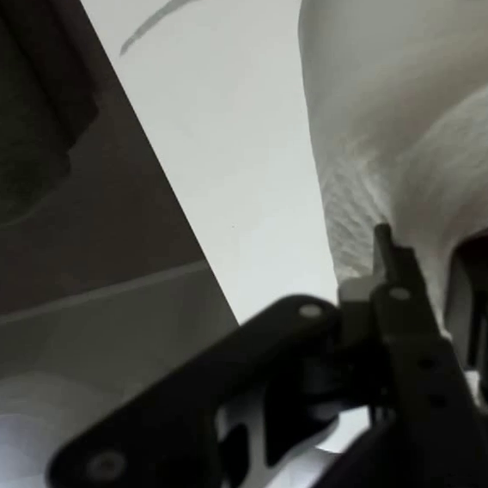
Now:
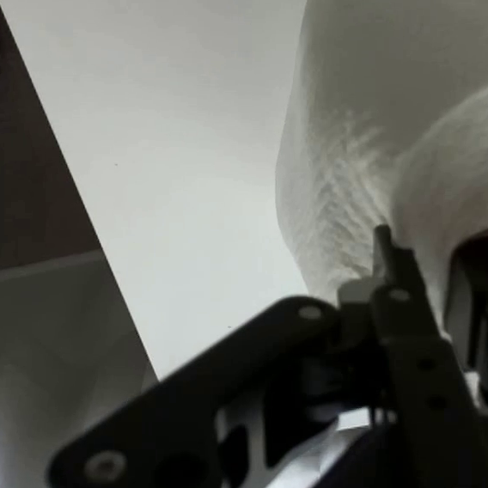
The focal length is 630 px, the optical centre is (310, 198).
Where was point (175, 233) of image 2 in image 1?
[286, 277]
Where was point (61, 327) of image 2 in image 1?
[171, 339]
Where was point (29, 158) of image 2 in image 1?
[128, 184]
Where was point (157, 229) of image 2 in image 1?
[271, 276]
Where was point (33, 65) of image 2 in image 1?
[161, 152]
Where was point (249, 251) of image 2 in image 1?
hidden
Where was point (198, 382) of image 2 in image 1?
on the gripper
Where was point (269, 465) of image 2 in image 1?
on the gripper
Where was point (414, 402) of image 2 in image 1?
on the gripper
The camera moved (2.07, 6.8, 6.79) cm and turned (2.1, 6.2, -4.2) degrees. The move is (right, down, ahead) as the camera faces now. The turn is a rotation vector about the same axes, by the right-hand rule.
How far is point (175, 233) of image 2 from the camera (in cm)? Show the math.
In image 1: (286, 277)
Lens distortion: small
Without the rotation = (286, 277) rotated by (-2.1, -6.2, 4.2) degrees = (210, 297)
Disparity in y = 297 - 233 = 64 px
Pixels from centre = 297 - 198 = 99 px
Depth = (focal length * move down - pixels from centre * move ahead) / disparity = (630 * 6.8 - 99 * 6.79) / 64 = (4284 - 672.21) / 64 = 3611.79 / 64 = 56.4 cm
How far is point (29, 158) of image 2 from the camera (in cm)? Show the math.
In image 1: (128, 184)
Lens distortion: small
Without the rotation = (128, 184) rotated by (-2.1, -6.2, 4.2) degrees = (52, 191)
Disparity in y = 191 - 158 = 33 px
Pixels from centre = 191 - 198 = -7 px
Depth = (focal length * move down - pixels from centre * move ahead) / disparity = (630 * 6.8 - (-7) * 6.79) / 33 = (4284 - (-47.53)) / 33 = 4331.53 / 33 = 131.3 cm
